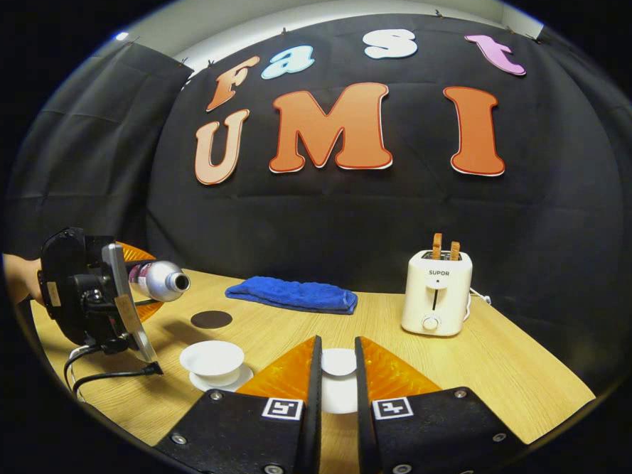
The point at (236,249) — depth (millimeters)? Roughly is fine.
773 mm.
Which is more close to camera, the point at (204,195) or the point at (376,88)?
The point at (376,88).
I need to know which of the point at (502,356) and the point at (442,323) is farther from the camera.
The point at (442,323).
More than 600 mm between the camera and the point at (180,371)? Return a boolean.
False
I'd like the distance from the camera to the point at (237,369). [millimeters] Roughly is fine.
202 mm.
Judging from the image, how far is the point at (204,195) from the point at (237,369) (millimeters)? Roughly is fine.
786 mm.
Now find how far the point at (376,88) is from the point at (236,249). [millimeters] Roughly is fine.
742 mm.
